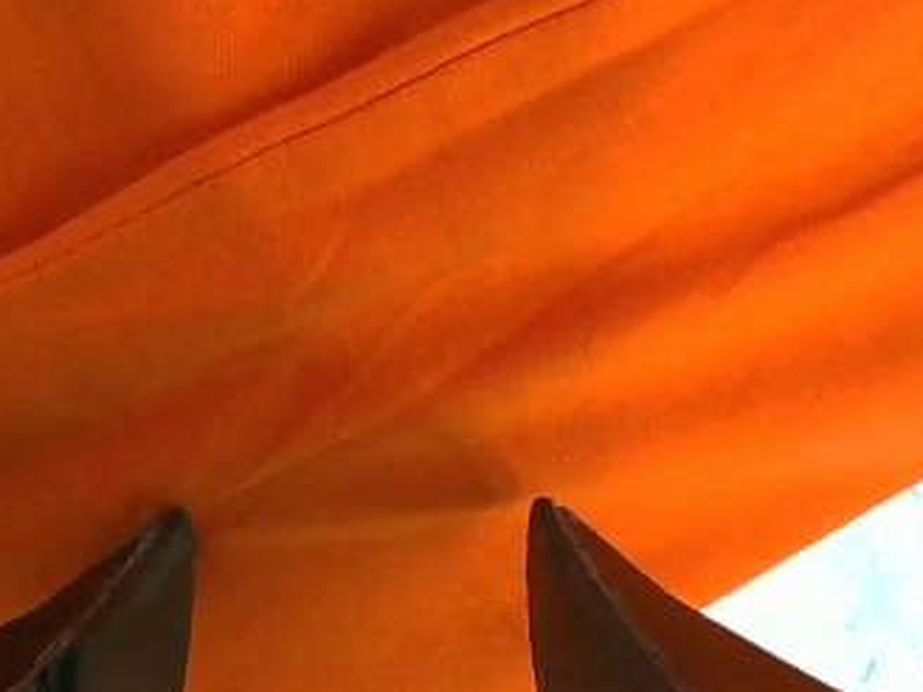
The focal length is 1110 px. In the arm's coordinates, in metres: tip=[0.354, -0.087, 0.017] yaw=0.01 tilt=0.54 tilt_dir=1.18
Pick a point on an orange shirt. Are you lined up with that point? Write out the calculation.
Orange shirt: pixel (344, 139)
Spot straight below the gripper: (341, 510)
Gap right in the image ≈ 0.000 m
Gap up in the image ≈ 0.052 m
Image right, in the arm's axes = (cos(yaw), sin(yaw)) = (cos(0.01), sin(0.01)) = (1.000, 0.010)
Image up, in the arm's axes = (-sin(yaw), cos(yaw)) = (-0.010, 1.000)
Move = gap right × image right + gap up × image up = 0.000 × (1.000, 0.010) + 0.052 × (-0.010, 1.000) = (-0.001, 0.052) m
Target = tip + move = (0.354, -0.087) + (-0.001, 0.052) = (0.353, -0.035) m
Length of the move = √((-0.001)² + 0.052²) = 0.052 m
Lined up (within 0.02 m)? 0.052 ≥ 0.02, so no
